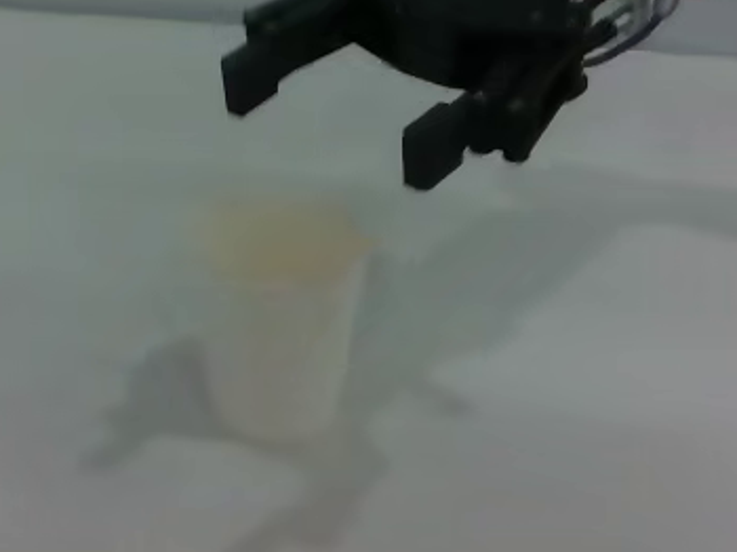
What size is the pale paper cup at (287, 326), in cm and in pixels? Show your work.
Physical span ≈ 9.6 cm
Endpoints: (287, 199), (287, 443)
Span in the image = 443 - 199 = 244 px
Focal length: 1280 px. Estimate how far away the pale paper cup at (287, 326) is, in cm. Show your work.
Distance = focal length * physical span / span in the image = 1280 * 9.6 / 244 = 50.4 cm
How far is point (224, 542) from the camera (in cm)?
45.4
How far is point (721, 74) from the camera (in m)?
0.868
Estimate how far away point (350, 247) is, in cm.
48.6
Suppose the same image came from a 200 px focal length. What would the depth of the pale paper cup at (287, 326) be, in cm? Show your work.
Distance = focal length * physical span / span in the image = 200 * 9.6 / 244 = 7.9 cm
